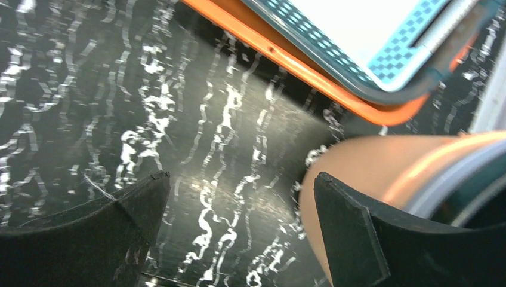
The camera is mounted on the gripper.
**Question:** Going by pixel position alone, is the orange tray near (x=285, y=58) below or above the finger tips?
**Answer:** Above.

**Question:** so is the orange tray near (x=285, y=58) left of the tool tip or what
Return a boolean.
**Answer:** False

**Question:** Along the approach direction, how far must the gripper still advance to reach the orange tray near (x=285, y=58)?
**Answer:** ~184 millimetres.

